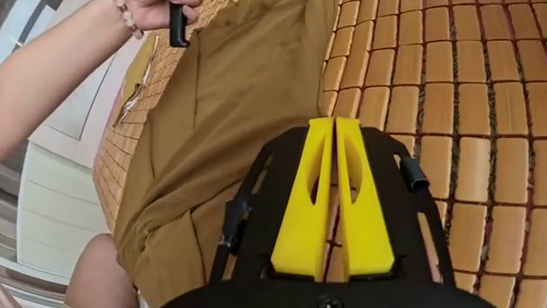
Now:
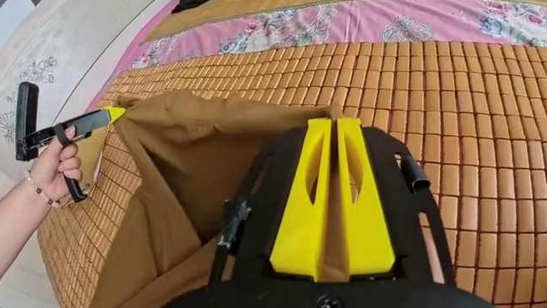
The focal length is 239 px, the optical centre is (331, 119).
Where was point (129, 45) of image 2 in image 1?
hidden
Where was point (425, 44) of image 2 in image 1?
out of view
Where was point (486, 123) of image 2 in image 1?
out of view
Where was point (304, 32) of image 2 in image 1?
out of view
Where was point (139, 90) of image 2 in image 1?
hidden
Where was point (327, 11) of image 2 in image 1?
out of view
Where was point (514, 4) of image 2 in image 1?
out of view
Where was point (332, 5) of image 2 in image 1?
out of view
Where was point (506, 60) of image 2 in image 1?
out of view
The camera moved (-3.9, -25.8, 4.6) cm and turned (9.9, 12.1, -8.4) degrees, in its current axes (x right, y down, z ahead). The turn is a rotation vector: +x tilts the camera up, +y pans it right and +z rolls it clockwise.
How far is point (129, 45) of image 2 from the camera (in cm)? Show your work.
In image 1: hidden, so can't triangulate
Depth by eye: about 89.4 cm
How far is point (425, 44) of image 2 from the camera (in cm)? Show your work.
In image 1: out of view, so can't triangulate
Depth by eye: about 39.4 cm
